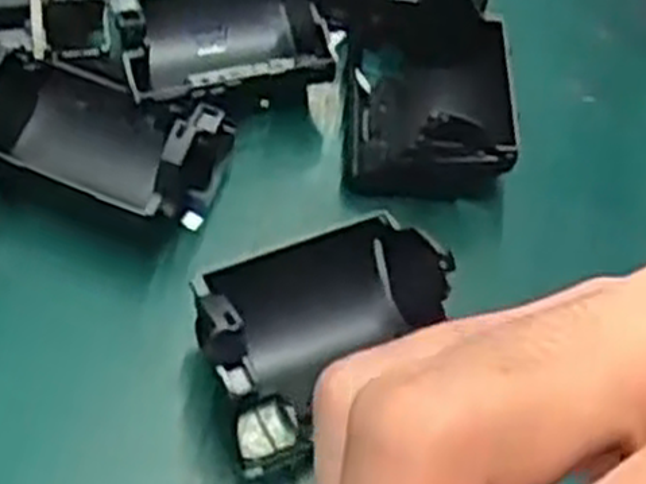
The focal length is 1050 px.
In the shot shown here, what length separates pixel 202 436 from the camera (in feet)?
0.984

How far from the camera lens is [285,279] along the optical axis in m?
0.306

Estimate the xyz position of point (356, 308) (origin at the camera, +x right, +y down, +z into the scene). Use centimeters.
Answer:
(1.0, 2.0, 31.8)

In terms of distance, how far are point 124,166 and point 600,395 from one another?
0.224 meters

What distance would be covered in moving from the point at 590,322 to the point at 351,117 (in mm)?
222

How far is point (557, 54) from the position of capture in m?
0.391

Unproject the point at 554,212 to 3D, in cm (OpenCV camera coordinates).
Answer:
(7.9, -1.0, 36.5)

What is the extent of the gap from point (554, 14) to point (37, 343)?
0.231 m

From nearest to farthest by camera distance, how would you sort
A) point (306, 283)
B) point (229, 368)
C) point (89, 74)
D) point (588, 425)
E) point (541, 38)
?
1. point (588, 425)
2. point (229, 368)
3. point (306, 283)
4. point (89, 74)
5. point (541, 38)

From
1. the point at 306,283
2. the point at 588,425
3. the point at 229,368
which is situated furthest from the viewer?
the point at 306,283

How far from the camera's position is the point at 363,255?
0.317 metres

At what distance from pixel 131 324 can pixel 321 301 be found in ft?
0.197

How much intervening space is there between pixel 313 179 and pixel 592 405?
0.232 meters

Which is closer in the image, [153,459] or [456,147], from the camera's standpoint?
[153,459]

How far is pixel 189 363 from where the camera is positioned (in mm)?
315

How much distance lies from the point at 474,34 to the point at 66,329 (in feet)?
0.570

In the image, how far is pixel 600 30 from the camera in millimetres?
414

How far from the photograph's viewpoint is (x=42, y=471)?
29.0 centimetres

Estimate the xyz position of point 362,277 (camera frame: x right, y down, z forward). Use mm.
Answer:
(12, 10, 319)

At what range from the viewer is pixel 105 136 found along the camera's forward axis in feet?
1.136

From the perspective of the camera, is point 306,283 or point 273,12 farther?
point 273,12

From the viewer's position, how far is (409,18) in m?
0.374

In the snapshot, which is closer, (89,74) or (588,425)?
(588,425)
